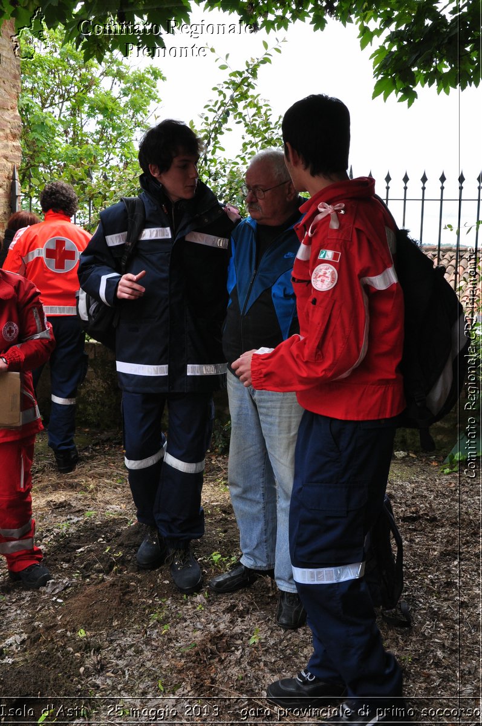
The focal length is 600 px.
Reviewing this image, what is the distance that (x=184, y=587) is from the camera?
2.95 meters

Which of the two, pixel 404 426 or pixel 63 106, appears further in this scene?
pixel 63 106

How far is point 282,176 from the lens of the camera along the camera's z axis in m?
2.55

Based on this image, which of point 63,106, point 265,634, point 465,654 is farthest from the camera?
point 63,106

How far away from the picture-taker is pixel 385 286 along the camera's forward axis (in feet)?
5.91

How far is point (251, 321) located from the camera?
258 centimetres

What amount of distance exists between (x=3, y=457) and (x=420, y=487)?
2928mm

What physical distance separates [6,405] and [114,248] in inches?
35.2

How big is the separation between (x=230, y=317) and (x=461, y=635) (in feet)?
5.29

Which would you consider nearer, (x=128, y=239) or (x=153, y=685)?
(x=153, y=685)

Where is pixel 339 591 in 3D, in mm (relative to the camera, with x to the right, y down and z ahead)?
(308, 712, 1882)

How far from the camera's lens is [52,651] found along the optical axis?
2.52 meters

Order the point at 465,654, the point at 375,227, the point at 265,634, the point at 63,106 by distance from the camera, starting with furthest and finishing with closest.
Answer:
the point at 63,106 → the point at 265,634 → the point at 465,654 → the point at 375,227

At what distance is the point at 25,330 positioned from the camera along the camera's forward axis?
9.86ft

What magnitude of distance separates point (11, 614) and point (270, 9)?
3051 mm

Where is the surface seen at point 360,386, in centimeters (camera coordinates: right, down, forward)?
(37, 7, 188)

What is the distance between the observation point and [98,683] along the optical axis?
234cm

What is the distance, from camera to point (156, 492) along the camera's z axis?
3.09 meters

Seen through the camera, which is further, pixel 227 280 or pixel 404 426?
pixel 227 280

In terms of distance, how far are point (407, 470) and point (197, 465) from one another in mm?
2361

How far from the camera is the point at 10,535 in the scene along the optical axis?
9.86 feet

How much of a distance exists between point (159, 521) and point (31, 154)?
11446mm

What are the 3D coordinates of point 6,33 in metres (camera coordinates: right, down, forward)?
(-2.13, -2.99, 5.48)
